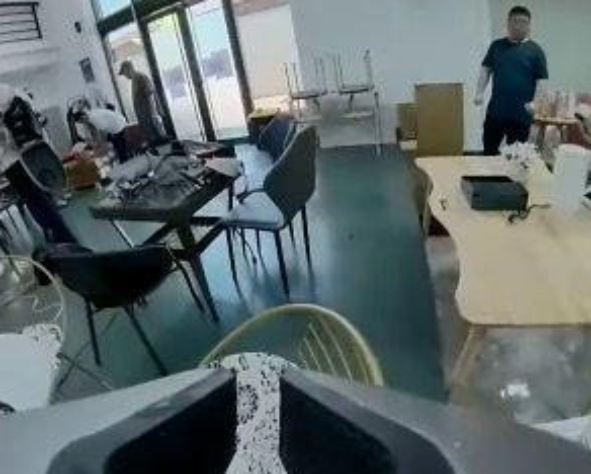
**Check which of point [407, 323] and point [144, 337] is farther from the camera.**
point [407, 323]

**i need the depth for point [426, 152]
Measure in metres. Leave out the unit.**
3.74

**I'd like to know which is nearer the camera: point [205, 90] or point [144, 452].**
point [144, 452]

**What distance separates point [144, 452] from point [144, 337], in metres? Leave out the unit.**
1.28

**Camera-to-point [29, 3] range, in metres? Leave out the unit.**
3.48

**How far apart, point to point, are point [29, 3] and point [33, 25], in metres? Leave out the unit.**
0.46

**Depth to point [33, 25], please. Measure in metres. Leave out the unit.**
3.72

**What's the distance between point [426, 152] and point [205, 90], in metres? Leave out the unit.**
3.45

